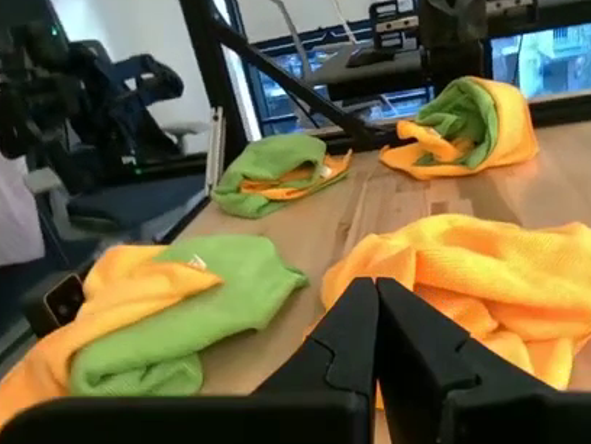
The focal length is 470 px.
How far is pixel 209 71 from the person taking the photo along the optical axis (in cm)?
74.6

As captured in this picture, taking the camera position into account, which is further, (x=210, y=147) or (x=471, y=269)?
(x=210, y=147)

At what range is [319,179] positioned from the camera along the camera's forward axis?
0.641 meters

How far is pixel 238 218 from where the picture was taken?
2.034 ft

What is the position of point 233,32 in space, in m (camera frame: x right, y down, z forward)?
(-0.092, -0.289, 0.723)

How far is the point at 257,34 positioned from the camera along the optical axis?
3426mm

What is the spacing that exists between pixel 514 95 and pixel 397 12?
0.587 feet

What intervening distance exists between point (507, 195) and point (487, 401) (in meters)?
0.499

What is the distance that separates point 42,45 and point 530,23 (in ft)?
2.350

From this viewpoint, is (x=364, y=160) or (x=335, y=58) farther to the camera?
(x=335, y=58)

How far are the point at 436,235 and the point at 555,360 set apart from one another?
0.408 ft

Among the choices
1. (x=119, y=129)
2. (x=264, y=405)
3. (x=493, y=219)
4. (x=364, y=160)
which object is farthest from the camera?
(x=119, y=129)

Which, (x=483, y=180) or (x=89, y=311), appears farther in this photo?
(x=483, y=180)

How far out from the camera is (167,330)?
335mm

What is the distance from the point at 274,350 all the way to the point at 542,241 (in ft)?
0.690

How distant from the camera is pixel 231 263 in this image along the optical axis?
1.384 feet

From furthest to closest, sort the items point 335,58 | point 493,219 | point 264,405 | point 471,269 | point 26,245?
point 26,245, point 335,58, point 493,219, point 471,269, point 264,405

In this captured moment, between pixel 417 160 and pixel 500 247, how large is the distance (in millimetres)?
325

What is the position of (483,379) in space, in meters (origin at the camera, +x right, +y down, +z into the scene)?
(0.025, 0.021, 0.060)

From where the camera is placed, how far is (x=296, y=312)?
1.310ft

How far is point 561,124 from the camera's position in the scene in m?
0.661

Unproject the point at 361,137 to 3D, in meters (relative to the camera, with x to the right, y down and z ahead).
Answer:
(0.107, -0.136, 0.746)

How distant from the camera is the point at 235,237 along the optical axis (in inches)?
18.84
